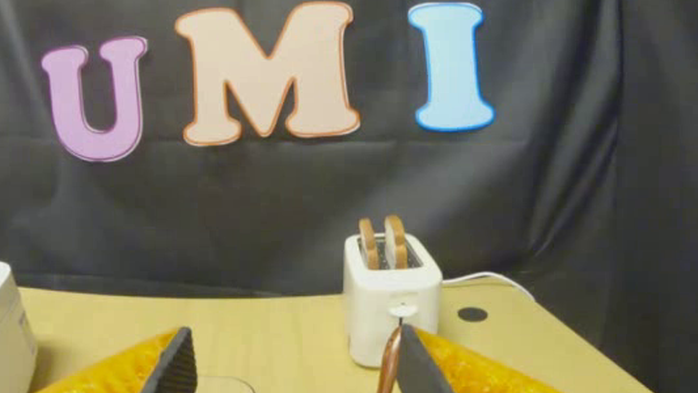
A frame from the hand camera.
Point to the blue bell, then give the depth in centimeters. Can't see any blue bell.
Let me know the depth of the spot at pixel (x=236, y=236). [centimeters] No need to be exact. 87 centimetres.
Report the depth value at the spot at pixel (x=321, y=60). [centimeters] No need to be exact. 82 centimetres.
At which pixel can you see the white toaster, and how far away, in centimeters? (x=392, y=298), 53 centimetres
